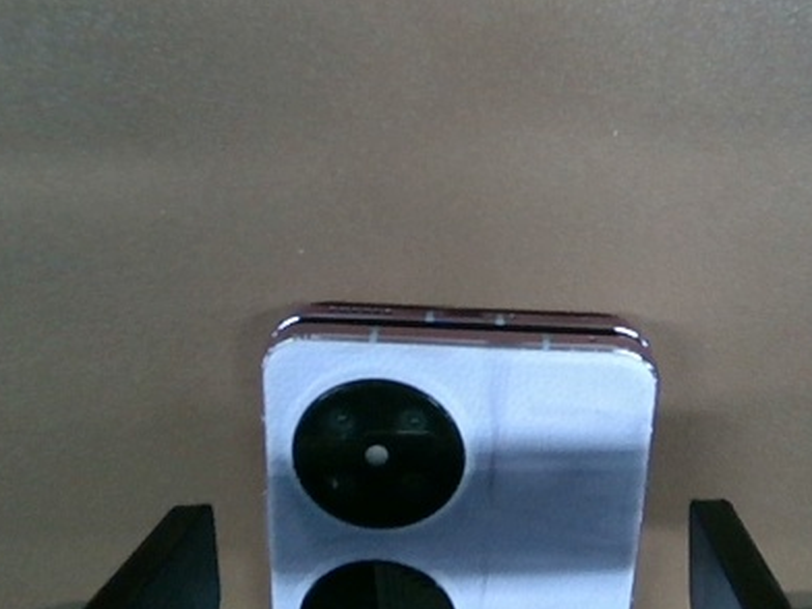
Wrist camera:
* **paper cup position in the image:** not in this picture
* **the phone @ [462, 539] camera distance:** 15.2cm
